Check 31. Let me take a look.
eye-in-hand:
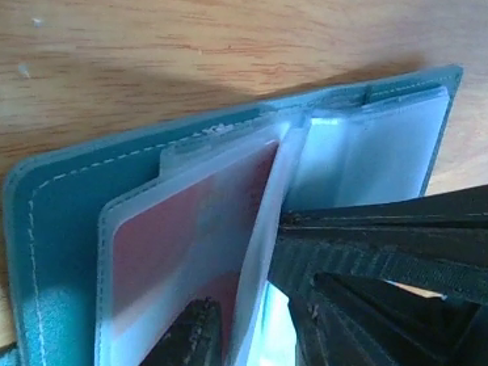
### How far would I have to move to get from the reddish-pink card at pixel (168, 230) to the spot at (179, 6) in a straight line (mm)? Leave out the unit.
44

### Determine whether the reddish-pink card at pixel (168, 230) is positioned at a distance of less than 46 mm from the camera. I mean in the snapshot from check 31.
no

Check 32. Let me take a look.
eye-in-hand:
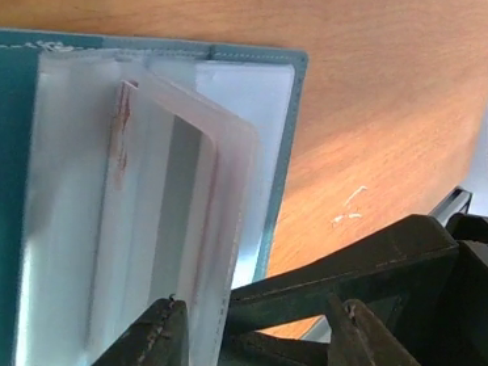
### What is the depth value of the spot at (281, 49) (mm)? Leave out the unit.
193

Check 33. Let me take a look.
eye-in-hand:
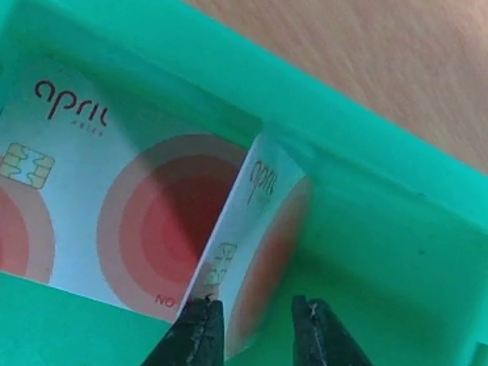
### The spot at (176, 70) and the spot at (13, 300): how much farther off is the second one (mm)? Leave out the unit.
67

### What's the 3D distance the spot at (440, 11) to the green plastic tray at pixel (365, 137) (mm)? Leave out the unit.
123

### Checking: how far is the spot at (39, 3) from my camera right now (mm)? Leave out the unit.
72

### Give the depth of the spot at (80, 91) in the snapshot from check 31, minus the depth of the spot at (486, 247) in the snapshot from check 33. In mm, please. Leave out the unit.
-21

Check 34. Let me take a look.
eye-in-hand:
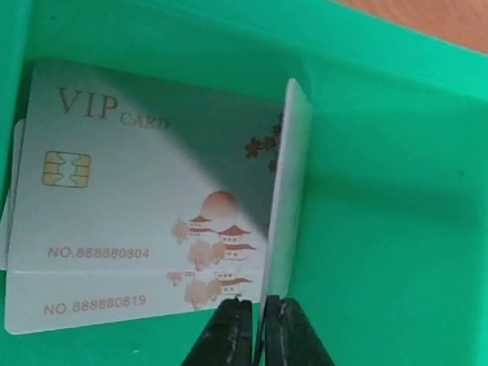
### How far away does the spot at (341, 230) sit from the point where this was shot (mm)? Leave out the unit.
158

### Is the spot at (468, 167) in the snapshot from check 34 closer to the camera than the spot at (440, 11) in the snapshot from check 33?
yes

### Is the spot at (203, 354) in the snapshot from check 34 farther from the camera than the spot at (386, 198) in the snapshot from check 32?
no

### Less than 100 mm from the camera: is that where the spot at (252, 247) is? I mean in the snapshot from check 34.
no

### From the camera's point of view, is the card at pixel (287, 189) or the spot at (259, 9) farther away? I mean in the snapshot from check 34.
card at pixel (287, 189)

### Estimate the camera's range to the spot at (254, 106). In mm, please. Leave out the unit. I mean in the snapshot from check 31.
118

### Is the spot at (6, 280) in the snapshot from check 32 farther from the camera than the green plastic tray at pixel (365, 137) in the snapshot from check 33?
yes

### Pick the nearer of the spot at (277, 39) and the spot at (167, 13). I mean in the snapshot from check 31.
spot at (167, 13)

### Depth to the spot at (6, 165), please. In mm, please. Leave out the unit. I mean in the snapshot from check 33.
131

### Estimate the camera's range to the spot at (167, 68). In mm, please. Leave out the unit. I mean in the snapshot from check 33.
78

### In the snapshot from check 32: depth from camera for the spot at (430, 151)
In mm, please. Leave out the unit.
440

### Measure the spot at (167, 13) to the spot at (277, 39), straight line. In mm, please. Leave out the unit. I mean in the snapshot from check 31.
32

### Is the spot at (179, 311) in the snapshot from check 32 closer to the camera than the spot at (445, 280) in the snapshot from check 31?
yes

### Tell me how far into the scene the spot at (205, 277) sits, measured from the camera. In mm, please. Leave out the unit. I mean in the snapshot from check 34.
157

